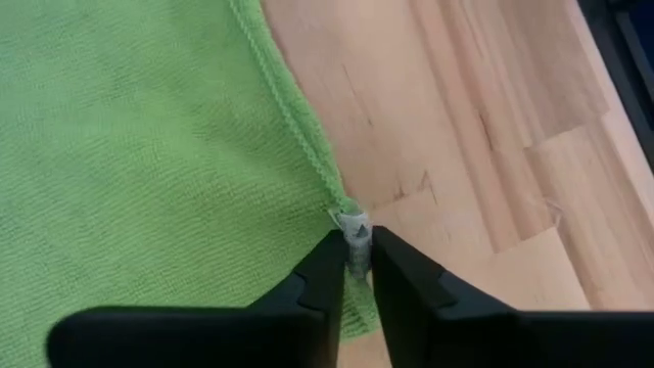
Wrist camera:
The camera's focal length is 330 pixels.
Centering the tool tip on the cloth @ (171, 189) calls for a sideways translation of 0.074 m left.
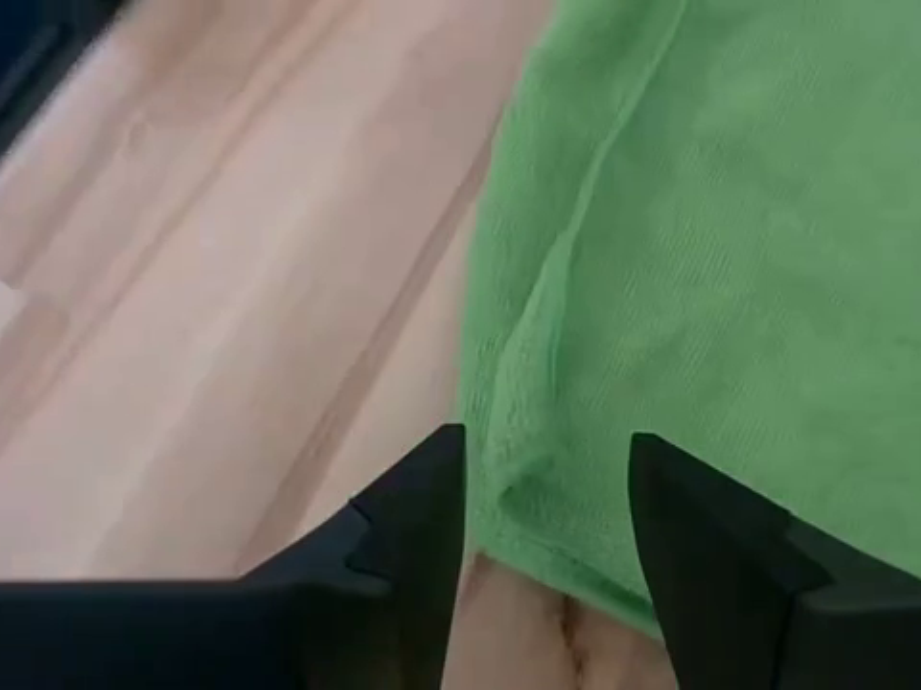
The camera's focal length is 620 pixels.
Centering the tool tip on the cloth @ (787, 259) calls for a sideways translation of 0.073 m right.
